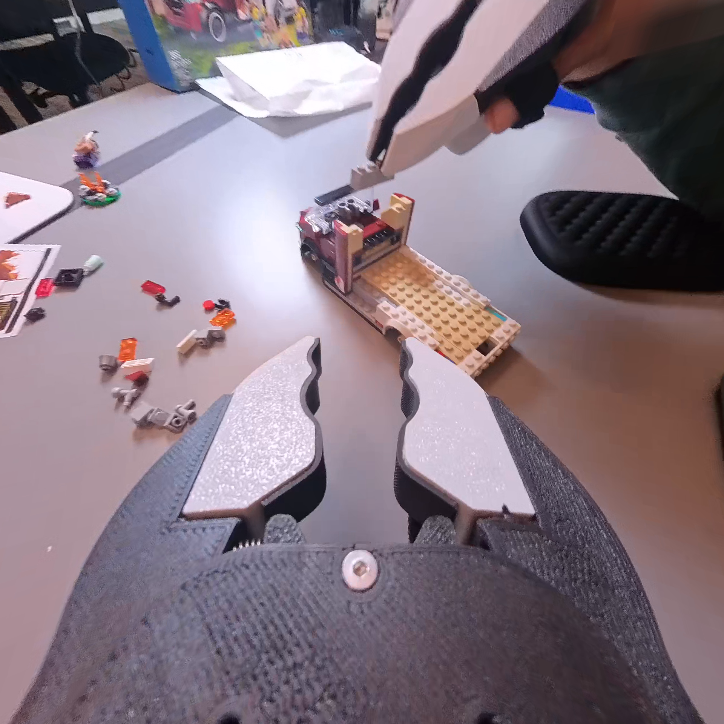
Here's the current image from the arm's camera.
Is the distance from the camera to the point at (318, 190) greater than the distance to the half-built lego truck located at (407, 282)?
=> Yep
Is the distance from the camera to the set box located at (219, 35) greater than the distance to the black chair armrest located at (626, 243)?
=> Yep
Is the distance from the camera to the point at (572, 219) greater than the distance to the point at (482, 398)?
=> Yep
Is the distance from the camera to the point at (649, 372) greater than the distance to the point at (12, 617)?
=> Yep
Is the distance from the camera to the point at (88, 57) greater than the distance to the point at (347, 163)?
=> Yep
Tell me how far it is between the point at (88, 57) and the black chair armrest located at (626, 243). Round it. Tell me briefly.
=> Around 92 inches, point to point.
What is the distance between the set box located at (219, 35) and the half-built lego truck located at (407, 282), measured point to point? Round it. Tell me briefly.
=> approx 21 inches
